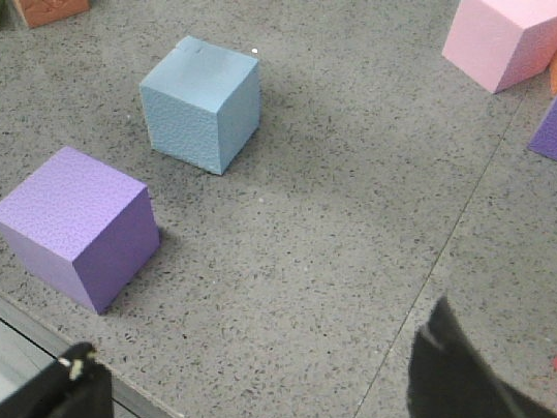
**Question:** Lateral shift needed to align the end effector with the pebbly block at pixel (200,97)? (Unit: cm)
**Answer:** 3.4cm to the left.

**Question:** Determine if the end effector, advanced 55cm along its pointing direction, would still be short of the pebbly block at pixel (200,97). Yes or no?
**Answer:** No.

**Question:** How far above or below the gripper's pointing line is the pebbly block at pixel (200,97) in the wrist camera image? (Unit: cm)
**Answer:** 3.9cm up.

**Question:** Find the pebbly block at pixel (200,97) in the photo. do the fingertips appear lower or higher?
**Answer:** Lower.

